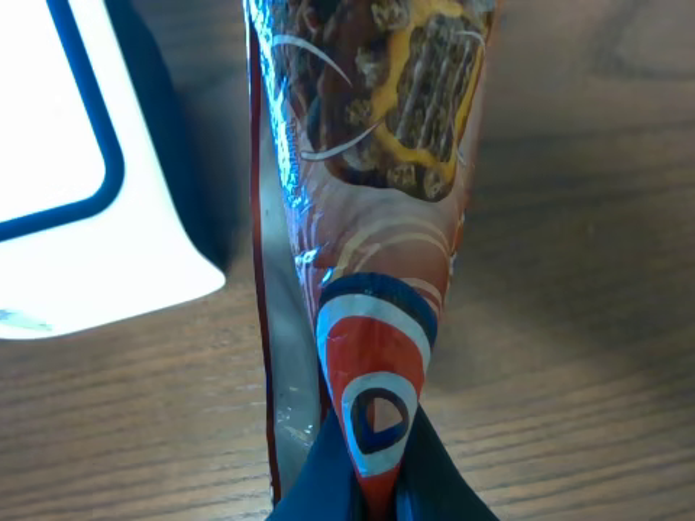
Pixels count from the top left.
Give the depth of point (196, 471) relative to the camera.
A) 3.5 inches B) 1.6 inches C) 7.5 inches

C

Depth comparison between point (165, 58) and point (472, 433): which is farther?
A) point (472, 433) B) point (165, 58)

B

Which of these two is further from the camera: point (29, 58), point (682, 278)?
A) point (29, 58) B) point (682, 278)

B

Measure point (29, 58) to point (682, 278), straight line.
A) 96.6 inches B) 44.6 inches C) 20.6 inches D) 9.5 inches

D

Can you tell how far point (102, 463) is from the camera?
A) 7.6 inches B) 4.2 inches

A

